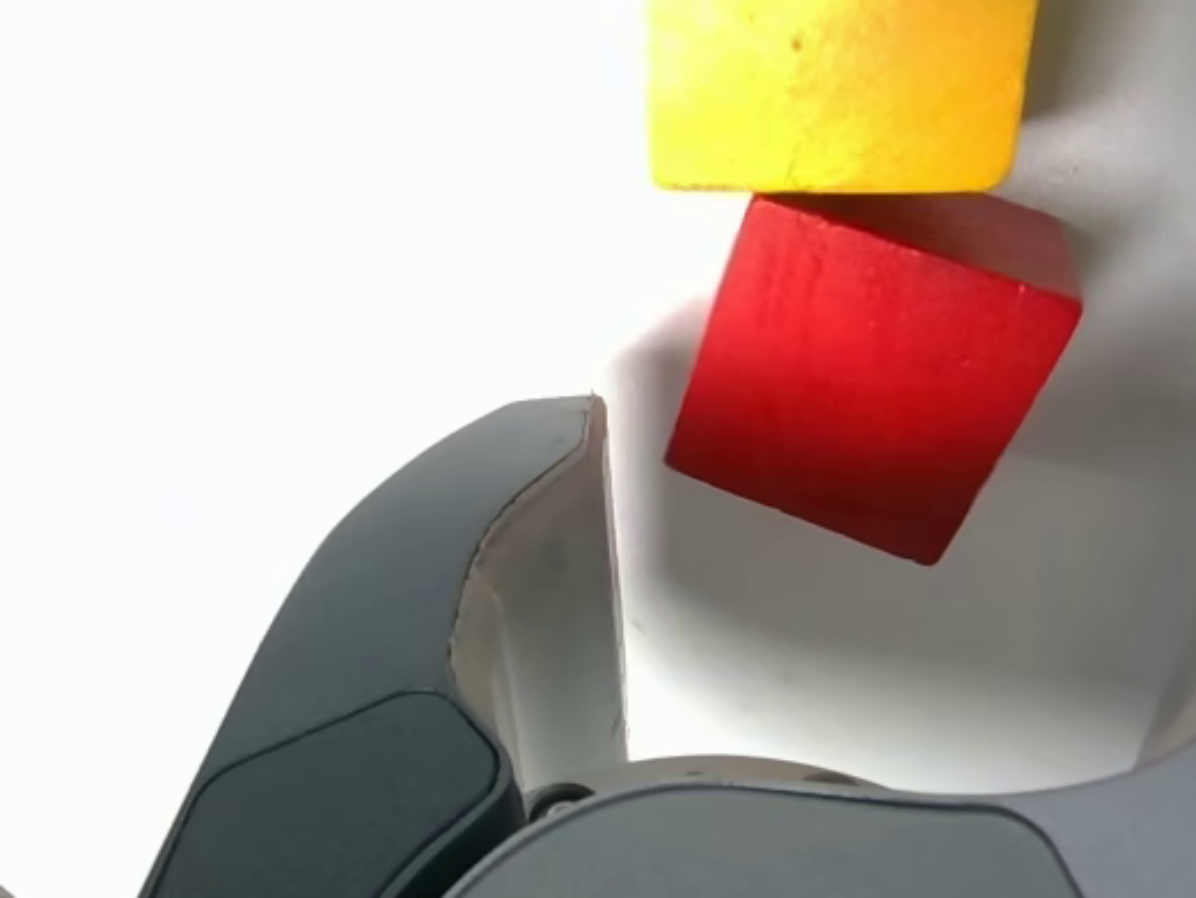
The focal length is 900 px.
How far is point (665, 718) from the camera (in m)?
0.208
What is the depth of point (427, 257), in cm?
16.8
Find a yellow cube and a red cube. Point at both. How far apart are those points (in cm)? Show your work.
Yellow cube: pixel (828, 65), depth ≈ 9.6 cm
Red cube: pixel (885, 337), depth ≈ 10.8 cm
Difference across the image ≈ 2.9 cm
Depth difference = 10.8 − 9.6 = 1.2 cm
Total distance = √(difference across the image² + depth difference²) = √(2.9² + 1.2²) = 3.1 cm
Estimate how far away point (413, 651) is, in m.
0.079
